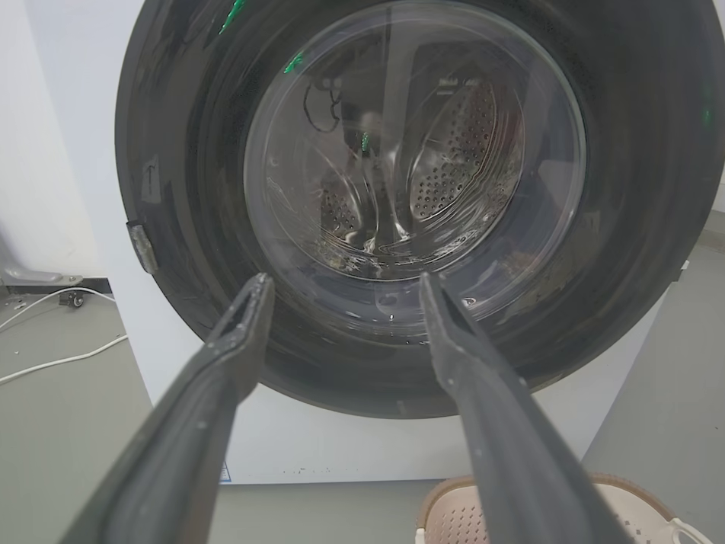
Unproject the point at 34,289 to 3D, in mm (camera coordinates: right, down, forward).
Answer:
(-1050, 58, 1155)

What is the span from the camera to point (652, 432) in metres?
0.702

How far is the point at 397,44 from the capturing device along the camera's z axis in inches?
11.97

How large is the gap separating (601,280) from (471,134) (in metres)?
0.191

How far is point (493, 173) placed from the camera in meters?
0.395

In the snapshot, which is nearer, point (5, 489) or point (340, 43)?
point (340, 43)

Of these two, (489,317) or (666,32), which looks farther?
(489,317)

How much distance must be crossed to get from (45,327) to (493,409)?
134.3cm

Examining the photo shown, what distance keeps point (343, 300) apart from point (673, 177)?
331mm

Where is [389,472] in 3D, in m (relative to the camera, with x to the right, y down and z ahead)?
(0.044, 0.320, 0.603)

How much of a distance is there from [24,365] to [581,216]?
1.221 m

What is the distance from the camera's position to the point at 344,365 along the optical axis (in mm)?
435

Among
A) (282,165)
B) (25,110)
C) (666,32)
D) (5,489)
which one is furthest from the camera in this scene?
(25,110)

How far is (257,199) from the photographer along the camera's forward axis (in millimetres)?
367

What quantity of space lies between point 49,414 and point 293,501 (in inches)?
22.87

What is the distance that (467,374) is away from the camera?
76 millimetres

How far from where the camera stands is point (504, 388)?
68 mm

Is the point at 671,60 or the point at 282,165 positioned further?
the point at 282,165

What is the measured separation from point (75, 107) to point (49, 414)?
769 mm

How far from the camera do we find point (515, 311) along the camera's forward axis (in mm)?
401

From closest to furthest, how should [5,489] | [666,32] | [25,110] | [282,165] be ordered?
[666,32], [282,165], [5,489], [25,110]

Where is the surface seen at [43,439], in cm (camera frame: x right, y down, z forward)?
(-63.6, 33.5, 71.9)

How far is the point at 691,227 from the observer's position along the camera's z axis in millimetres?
321
